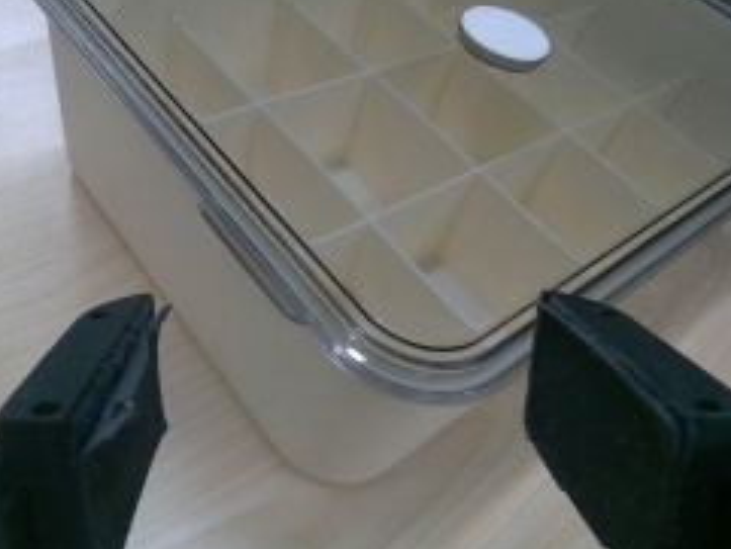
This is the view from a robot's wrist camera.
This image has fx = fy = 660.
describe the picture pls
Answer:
A gripper's two dark fingers are open near the corner of a cream compartment box with a clear lid, which has a white round disc on it.
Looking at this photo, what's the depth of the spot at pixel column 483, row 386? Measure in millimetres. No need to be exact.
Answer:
about 153 mm
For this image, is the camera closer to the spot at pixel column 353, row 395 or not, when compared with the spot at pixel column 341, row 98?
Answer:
yep
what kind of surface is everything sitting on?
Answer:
A light surface with a wood-grain look.
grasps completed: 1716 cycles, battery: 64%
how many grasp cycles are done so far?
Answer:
1716 cycles
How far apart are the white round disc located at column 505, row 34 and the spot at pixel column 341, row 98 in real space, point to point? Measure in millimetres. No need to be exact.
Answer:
about 66 mm
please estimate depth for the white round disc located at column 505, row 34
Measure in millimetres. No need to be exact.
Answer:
about 259 mm
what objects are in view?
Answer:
A cream divided box with a clear lid, a white round disc on top of it, and two dark gripper fingers.
